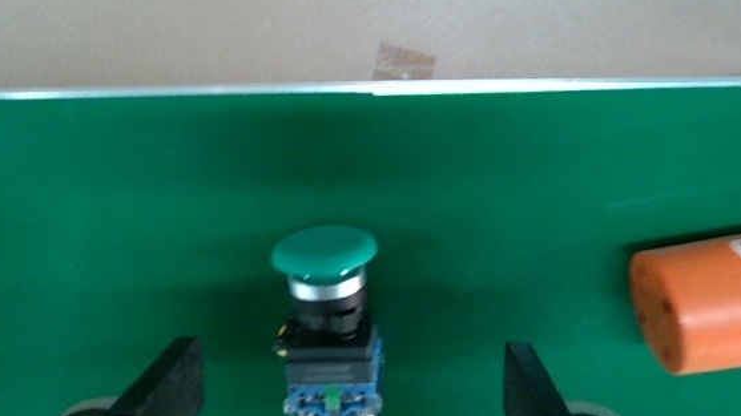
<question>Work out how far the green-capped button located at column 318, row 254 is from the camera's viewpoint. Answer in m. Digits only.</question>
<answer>0.191</answer>
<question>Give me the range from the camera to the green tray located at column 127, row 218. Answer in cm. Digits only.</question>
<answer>20.8</answer>
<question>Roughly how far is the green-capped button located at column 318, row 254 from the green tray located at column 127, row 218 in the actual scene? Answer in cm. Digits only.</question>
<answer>8.3</answer>
